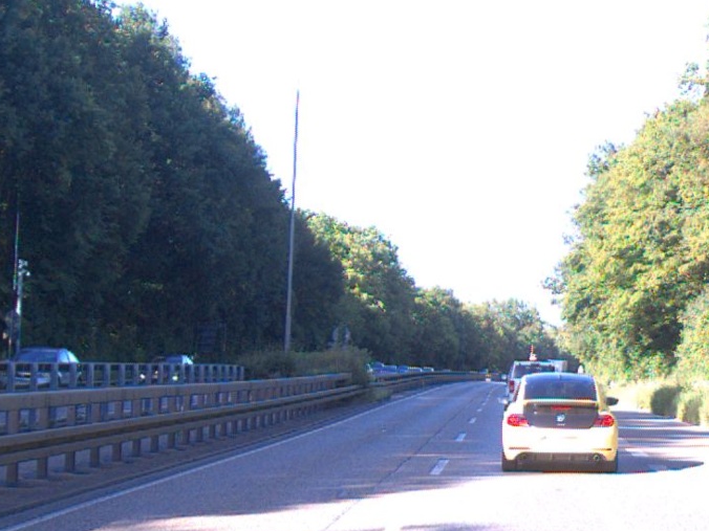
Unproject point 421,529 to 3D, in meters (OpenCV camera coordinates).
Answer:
(0.63, 2.43, 16.30)

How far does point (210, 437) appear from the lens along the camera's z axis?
33530 mm

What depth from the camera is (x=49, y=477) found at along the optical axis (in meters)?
21.9

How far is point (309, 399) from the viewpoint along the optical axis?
151 ft

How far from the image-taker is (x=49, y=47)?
7921 centimetres

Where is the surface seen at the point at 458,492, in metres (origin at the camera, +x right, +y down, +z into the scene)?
(1.28, 2.69, 20.97)

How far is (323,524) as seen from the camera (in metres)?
16.9

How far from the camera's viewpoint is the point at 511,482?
2326 centimetres

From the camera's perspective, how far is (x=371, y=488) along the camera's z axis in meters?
21.9

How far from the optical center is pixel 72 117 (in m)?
81.3

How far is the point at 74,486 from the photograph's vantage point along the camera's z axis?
69.5 feet

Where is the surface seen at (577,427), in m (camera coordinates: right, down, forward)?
(3.20, 2.24, 24.26)
